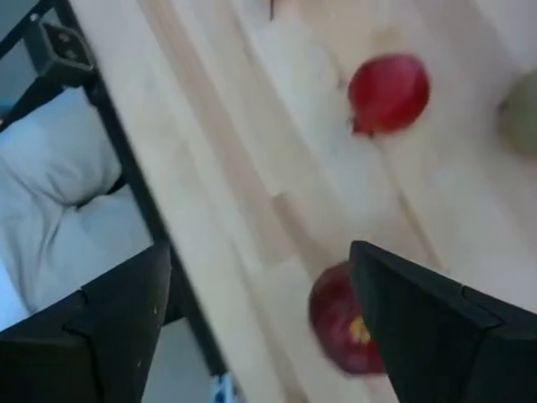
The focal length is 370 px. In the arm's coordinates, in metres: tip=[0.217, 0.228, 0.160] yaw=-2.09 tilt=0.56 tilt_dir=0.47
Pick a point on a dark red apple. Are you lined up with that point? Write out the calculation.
Dark red apple: at (349, 346)
Where the gripper would land: (358, 211)
Offset right in the picture ≈ 0.009 m (as if seen from straight overhead; perspective puts the point's pixel left of the landing spot)
Offset up in the picture ≈ -0.063 m
Picture right, in the arm's axes = (cos(yaw), sin(yaw)) = (cos(-2.09), sin(-2.09)) = (-0.496, -0.868)
Picture up, in the arm's axes = (-sin(yaw), cos(yaw)) = (0.868, -0.496)
Move = offset right × picture right + offset up × picture up = 0.009 × (-0.496, -0.868) + (-0.063) × (0.868, -0.496) = (-0.059, 0.023) m
New position = tip + move = (0.217, 0.228) + (-0.059, 0.023) = (0.158, 0.251) m
Length of the move = √((-0.059)² + 0.023²) = 0.063 m
Lined up (within 0.02 m)? 0.063 ≥ 0.02, so no
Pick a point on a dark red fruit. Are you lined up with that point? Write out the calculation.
Dark red fruit: at (388, 88)
Where the gripper would land: (358, 211)
Offset right in the picture ≈ 0.021 m
Offset up in the picture ≈ 0.076 m
Picture right, in the arm's axes = (cos(yaw), sin(yaw)) = (cos(-2.09), sin(-2.09)) = (-0.496, -0.868)
Picture up, in the arm's axes = (-sin(yaw), cos(yaw)) = (0.868, -0.496)
Move = offset right × picture right + offset up × picture up = 0.021 × (-0.496, -0.868) + 0.076 × (0.868, -0.496) = (0.056, -0.056) m
New position = tip + move = (0.217, 0.228) + (0.056, -0.056) = (0.273, 0.172) m
Length of the move = √(0.056² + (-0.056)²) = 0.079 m
Lined up (within 0.02 m)? 0.079 ≥ 0.02, so no
